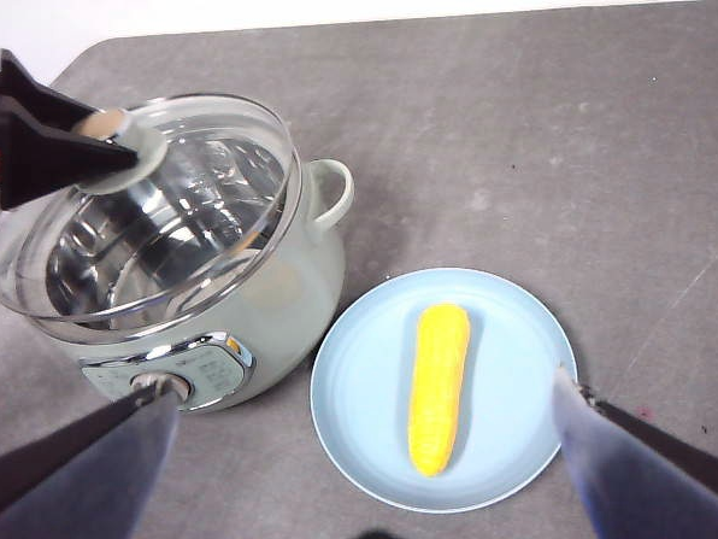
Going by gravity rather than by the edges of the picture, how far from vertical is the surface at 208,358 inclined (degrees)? 8°.
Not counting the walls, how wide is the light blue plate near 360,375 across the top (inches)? 7.3 in.
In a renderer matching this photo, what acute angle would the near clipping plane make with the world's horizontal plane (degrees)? 40°.
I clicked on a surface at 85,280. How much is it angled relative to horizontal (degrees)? 73°.
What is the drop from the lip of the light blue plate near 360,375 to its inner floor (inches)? 0.7 in.
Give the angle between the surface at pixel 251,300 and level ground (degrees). 81°.
